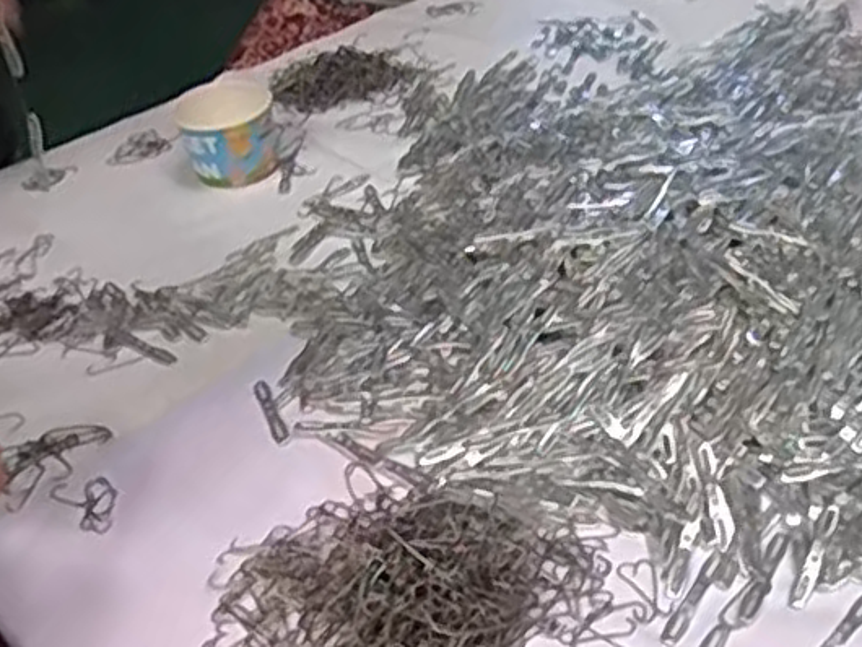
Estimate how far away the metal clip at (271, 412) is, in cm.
69.6
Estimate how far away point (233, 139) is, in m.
0.923
